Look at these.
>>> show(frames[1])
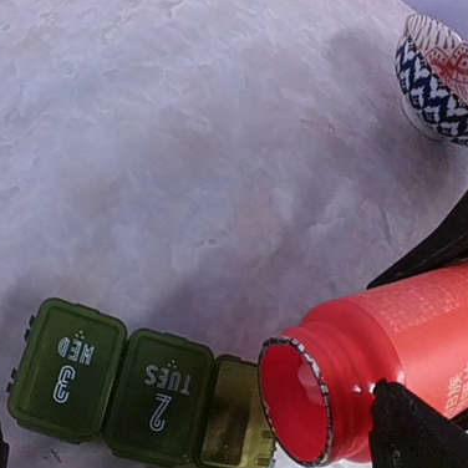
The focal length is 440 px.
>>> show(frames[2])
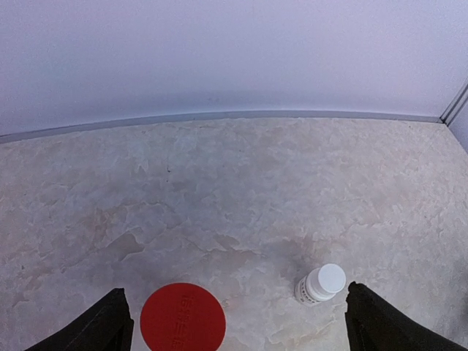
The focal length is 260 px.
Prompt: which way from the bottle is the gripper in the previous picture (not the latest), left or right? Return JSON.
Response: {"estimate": "left"}

